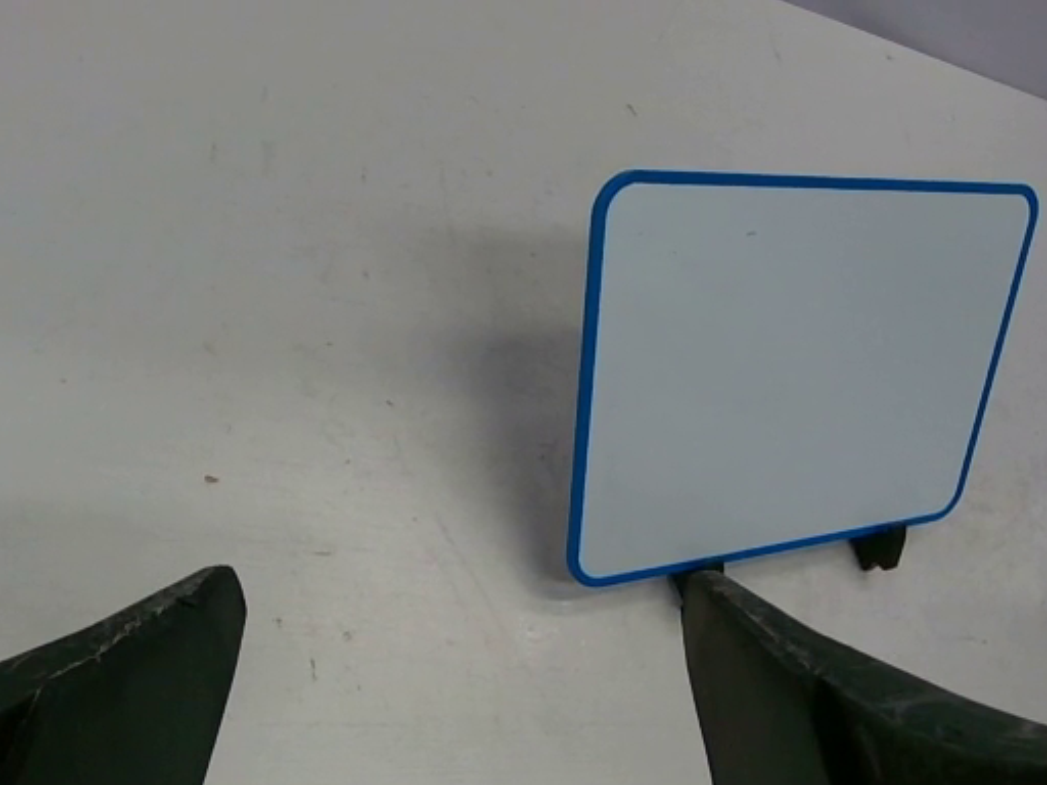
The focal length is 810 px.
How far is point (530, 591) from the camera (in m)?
0.446
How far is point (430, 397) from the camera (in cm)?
46.0
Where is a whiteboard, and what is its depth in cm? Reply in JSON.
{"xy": [796, 334], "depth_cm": 43.3}
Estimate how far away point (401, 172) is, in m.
0.498
